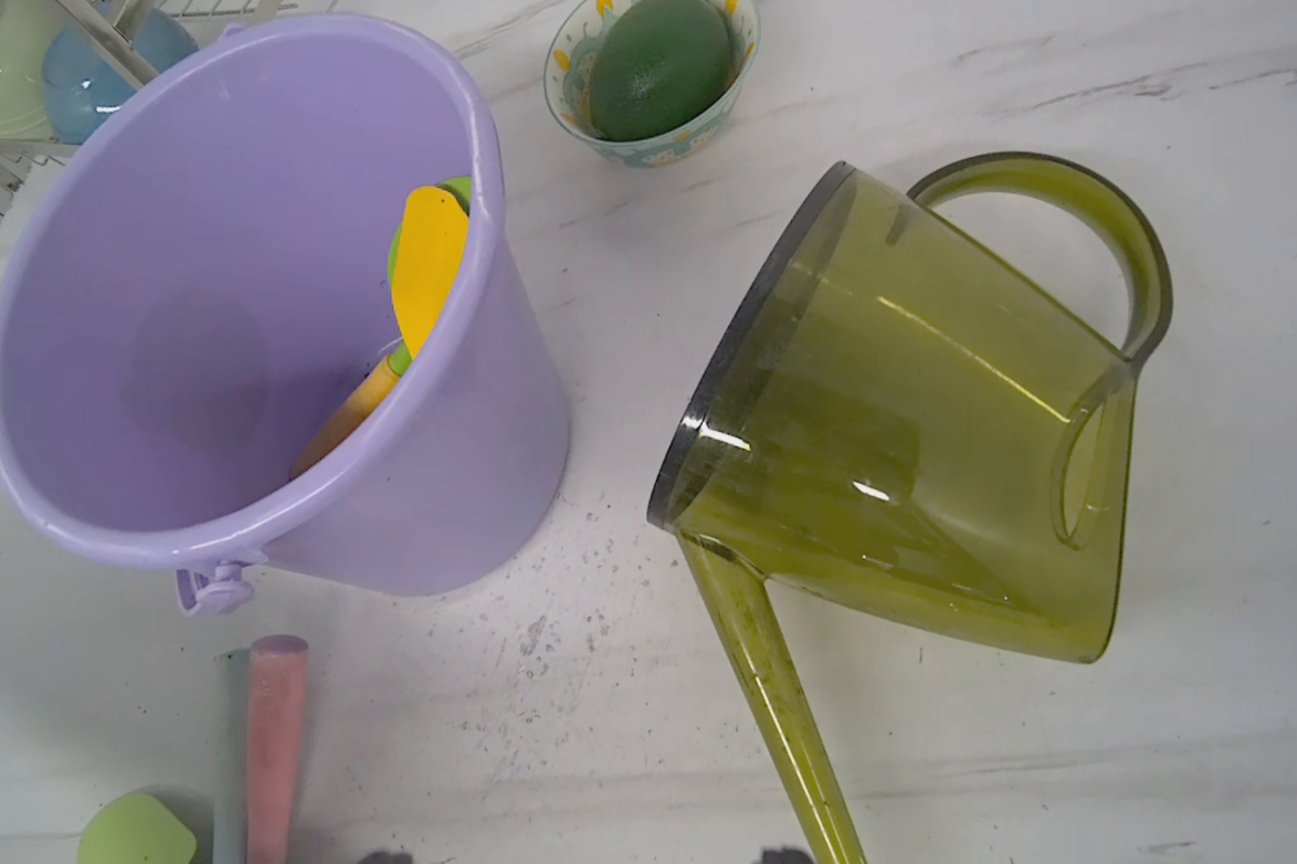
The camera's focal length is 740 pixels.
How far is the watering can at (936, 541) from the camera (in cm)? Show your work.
Physical span ≈ 16.6 cm
Opposite edges: (689, 401), (1110, 641)
Span in pixels = √((1110 − 689)² + (641 − 401)²) = 485 px
Distance from the camera = focal length × physical span / span in pixels = 740 × 16.6 / 485 = 25.3 cm
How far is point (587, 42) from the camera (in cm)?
43.8
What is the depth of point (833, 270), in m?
0.278
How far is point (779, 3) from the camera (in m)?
0.470
